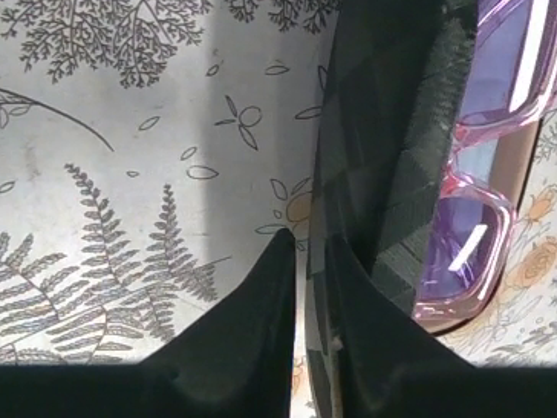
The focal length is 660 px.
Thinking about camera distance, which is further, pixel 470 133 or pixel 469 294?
pixel 469 294

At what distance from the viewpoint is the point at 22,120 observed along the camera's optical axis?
0.15 metres

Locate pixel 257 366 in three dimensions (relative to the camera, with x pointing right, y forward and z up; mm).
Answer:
(-2, 83, -19)

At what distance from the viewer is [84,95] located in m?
0.16

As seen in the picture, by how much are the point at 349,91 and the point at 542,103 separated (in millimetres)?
66

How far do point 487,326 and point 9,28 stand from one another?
0.847ft

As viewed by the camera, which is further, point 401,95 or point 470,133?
point 470,133

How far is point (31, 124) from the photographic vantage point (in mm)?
156

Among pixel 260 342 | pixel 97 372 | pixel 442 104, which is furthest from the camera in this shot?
pixel 442 104

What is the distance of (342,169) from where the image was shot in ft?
0.50

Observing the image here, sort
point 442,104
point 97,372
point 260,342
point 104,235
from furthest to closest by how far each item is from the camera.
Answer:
point 104,235 → point 442,104 → point 260,342 → point 97,372

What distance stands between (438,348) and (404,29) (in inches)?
2.77

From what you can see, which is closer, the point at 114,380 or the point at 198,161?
the point at 114,380

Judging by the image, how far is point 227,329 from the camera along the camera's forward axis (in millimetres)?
92

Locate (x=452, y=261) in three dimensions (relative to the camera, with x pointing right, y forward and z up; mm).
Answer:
(55, 207, -16)

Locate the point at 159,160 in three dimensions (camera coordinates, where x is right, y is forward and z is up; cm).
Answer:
(-3.1, 17.9, 1.3)

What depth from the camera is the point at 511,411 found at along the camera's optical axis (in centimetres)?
3.3

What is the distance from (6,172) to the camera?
15.9 centimetres

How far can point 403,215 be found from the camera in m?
0.13

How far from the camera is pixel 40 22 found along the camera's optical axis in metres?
0.14

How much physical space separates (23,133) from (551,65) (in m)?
0.14

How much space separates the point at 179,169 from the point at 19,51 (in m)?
0.05

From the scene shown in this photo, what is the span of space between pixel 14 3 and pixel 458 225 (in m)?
0.14
